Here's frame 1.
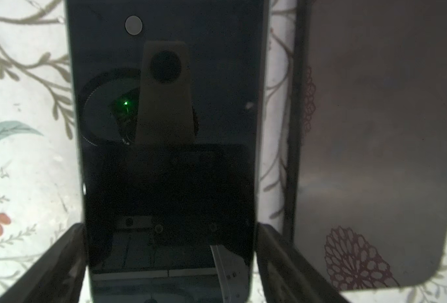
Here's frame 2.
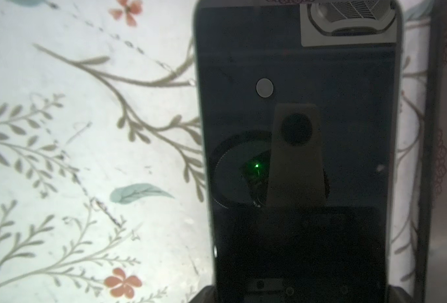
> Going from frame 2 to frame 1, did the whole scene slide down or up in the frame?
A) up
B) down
A
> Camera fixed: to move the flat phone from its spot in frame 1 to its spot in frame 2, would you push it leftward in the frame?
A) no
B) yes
A
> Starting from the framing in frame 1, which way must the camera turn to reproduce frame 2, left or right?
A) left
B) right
A
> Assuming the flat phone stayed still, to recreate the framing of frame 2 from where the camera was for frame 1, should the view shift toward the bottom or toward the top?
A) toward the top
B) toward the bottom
A
